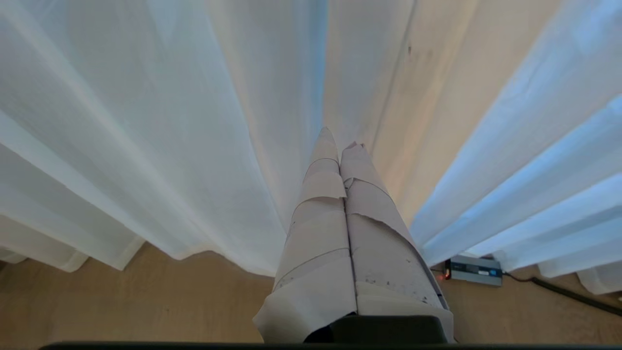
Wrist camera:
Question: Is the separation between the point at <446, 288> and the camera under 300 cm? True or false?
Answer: True

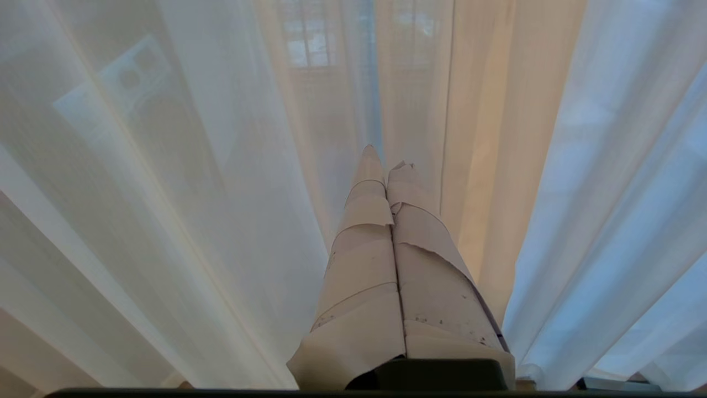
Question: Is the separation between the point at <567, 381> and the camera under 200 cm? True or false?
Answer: True

